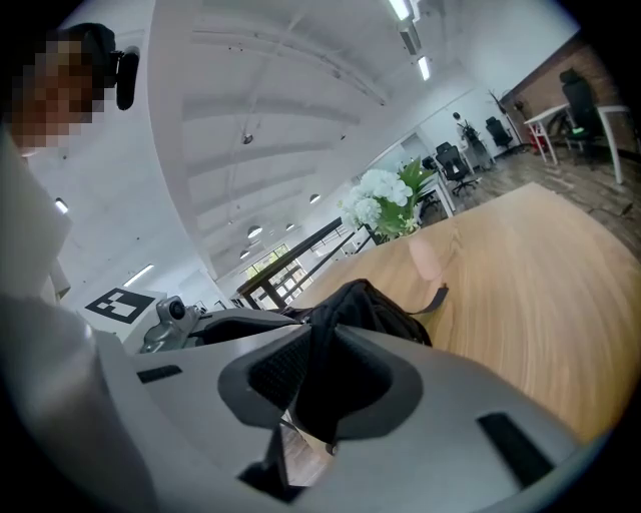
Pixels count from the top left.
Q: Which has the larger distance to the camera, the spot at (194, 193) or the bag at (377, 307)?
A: The spot at (194, 193).
